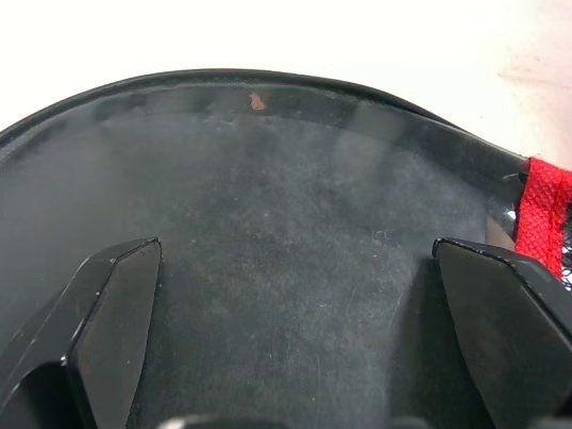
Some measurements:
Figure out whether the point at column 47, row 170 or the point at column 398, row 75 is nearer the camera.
the point at column 47, row 170
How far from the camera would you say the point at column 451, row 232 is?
about 4.4 inches
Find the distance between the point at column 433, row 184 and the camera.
about 4.8 inches
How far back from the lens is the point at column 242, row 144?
about 5.2 inches
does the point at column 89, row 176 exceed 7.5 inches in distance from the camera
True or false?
false
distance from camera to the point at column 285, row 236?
about 4.4 inches
